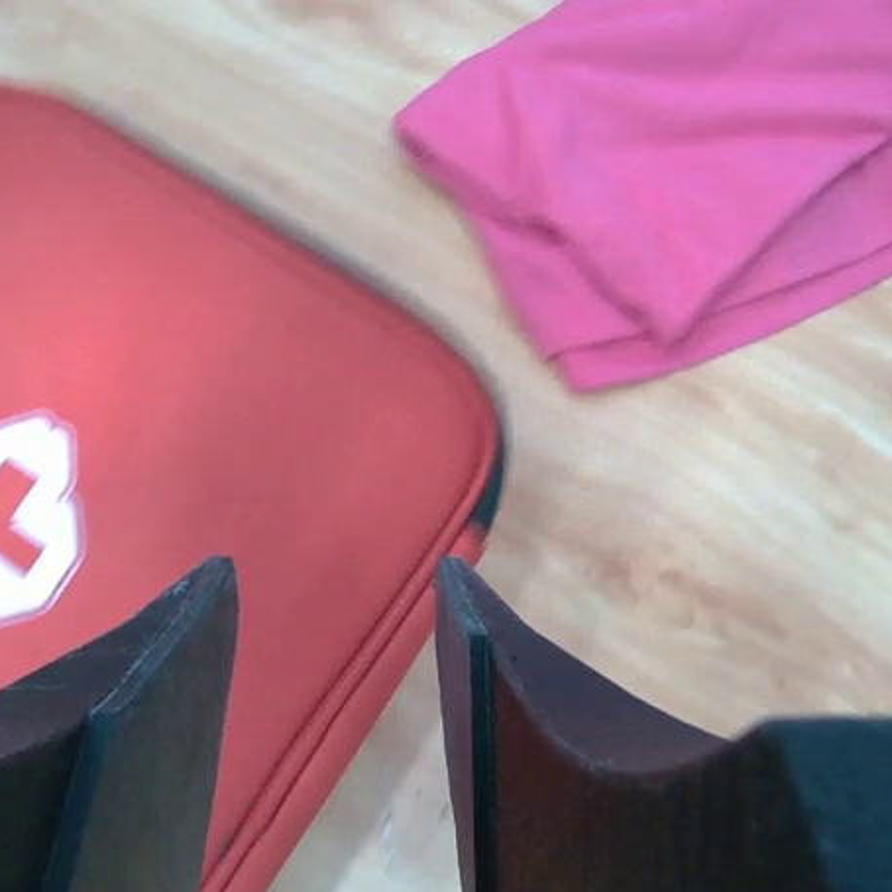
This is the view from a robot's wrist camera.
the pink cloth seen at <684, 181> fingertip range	11.6 in
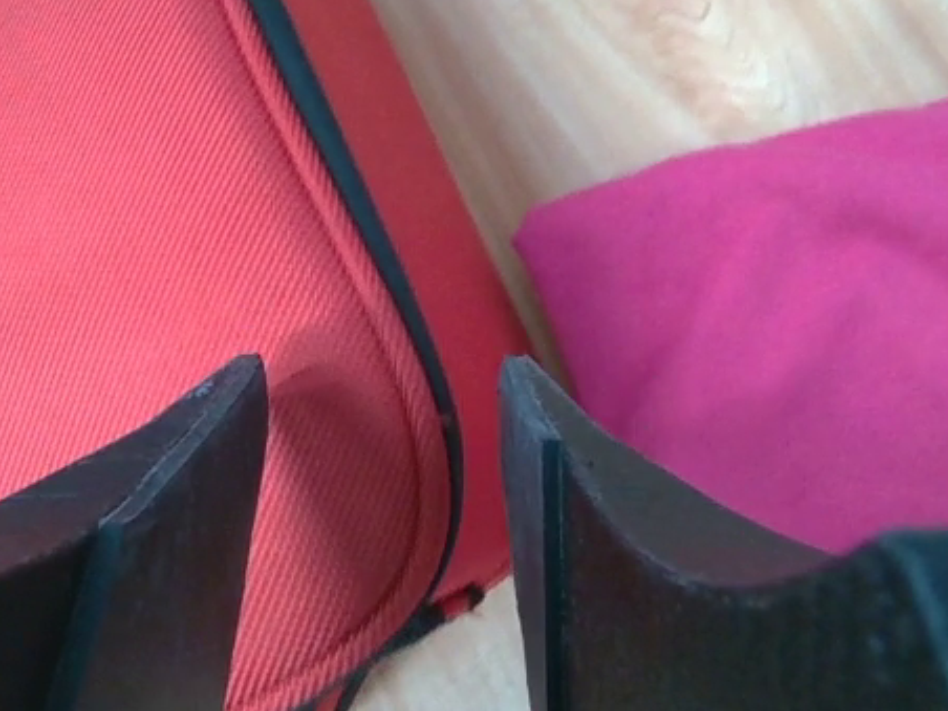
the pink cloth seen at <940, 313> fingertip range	4.5 in
